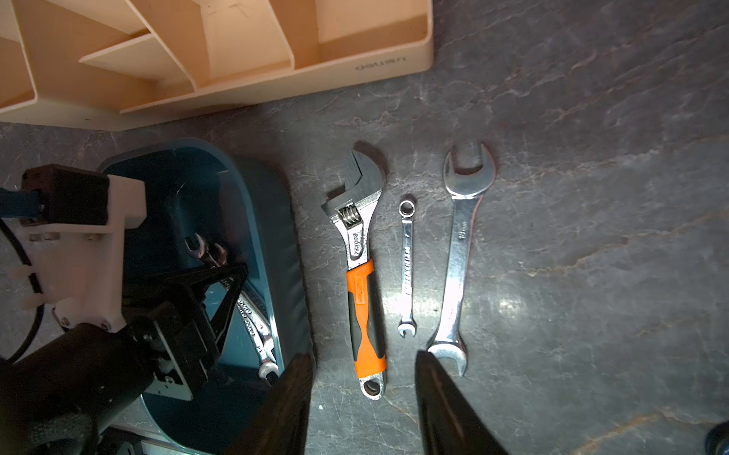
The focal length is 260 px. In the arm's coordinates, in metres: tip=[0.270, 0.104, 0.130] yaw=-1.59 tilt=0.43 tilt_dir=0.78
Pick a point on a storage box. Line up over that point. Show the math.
Storage box: at (115, 65)
Where the gripper would land: (408, 265)
Error right in the picture ≈ -0.219 m
Error up in the picture ≈ 0.143 m
Picture right, in the arm's axes = (cos(yaw), sin(yaw)) = (cos(-1.59), sin(-1.59)) = (-0.019, -1.000)
Picture up, in the arm's axes = (-sin(yaw), cos(yaw)) = (1.000, -0.019)
Move = error right × picture right + error up × picture up = -0.219 × (-0.019, -1.000) + 0.143 × (1.000, -0.019) = (0.147, 0.216) m
New position = tip + move = (0.270, 0.104) + (0.147, 0.216) = (0.417, 0.320) m
Distance to move = √(0.147² + 0.216²) = 0.261 m
Lined up before the move (within 0.02 m)? 0.261 ≥ 0.02, so no
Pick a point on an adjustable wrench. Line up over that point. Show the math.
Adjustable wrench: at (347, 209)
Where the gripper would land: (408, 265)
Error right in the picture ≈ -0.049 m
Error up in the picture ≈ 0.042 m
Picture right, in the arm's axes = (cos(yaw), sin(yaw)) = (cos(-1.59), sin(-1.59)) = (-0.019, -1.000)
Picture up, in the arm's axes = (-sin(yaw), cos(yaw)) = (1.000, -0.019)
Move = error right × picture right + error up × picture up = -0.049 × (-0.019, -1.000) + 0.042 × (1.000, -0.019) = (0.043, 0.048) m
New position = tip + move = (0.270, 0.104) + (0.043, 0.048) = (0.313, 0.152) m
Distance to move = √(0.043² + 0.048²) = 0.064 m
Lined up before the move (within 0.02 m)? 0.064 ≥ 0.02, so no
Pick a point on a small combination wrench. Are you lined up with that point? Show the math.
Small combination wrench: at (254, 319)
Where the gripper would land: (408, 265)
Error right in the picture ≈ -0.156 m
Error up in the picture ≈ -0.071 m
Picture right, in the arm's axes = (cos(yaw), sin(yaw)) = (cos(-1.59), sin(-1.59)) = (-0.019, -1.000)
Picture up, in the arm's axes = (-sin(yaw), cos(yaw)) = (1.000, -0.019)
Move = error right × picture right + error up × picture up = -0.156 × (-0.019, -1.000) + (-0.071) × (1.000, -0.019) = (-0.068, 0.157) m
New position = tip + move = (0.270, 0.104) + (-0.068, 0.157) = (0.202, 0.261) m
Distance to move = √((-0.068)² + 0.157²) = 0.171 m
Lined up (within 0.02 m)? 0.171 ≥ 0.02, so no
